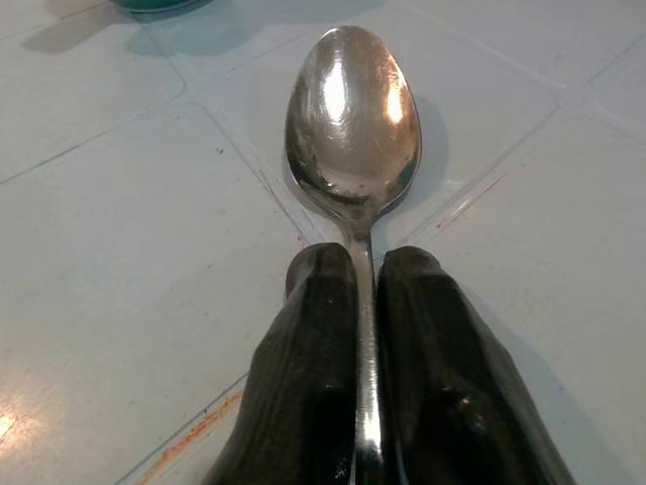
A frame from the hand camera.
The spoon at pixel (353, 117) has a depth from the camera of 122 mm.
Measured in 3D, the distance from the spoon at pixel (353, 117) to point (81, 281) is 89 mm.
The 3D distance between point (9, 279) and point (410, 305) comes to 108 mm.
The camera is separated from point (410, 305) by 72 mm.
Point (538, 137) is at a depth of 129 mm.
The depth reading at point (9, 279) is 111 mm.
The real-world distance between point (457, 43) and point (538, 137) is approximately 57 mm.
